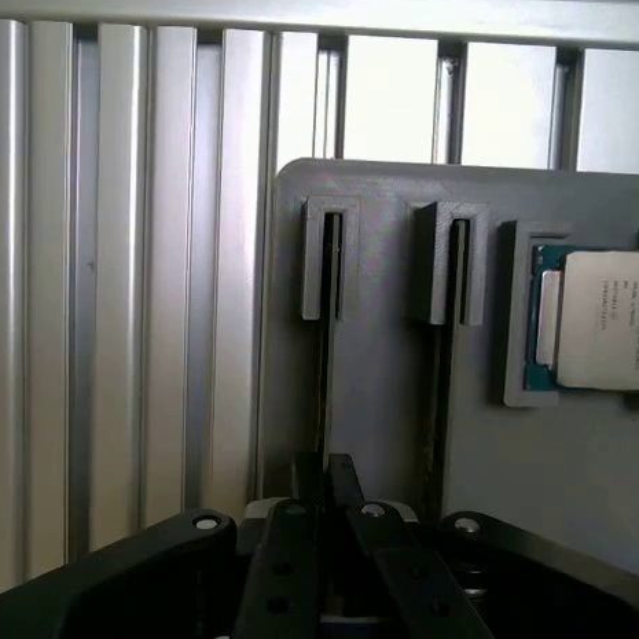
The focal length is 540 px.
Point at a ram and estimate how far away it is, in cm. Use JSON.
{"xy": [324, 378], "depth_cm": 16.7}
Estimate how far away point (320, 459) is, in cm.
15.0
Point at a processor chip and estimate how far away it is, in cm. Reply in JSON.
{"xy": [617, 318], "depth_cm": 16.2}
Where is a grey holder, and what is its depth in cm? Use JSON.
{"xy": [389, 392], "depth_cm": 17.7}
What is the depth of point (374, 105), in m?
0.178
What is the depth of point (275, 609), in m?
0.077
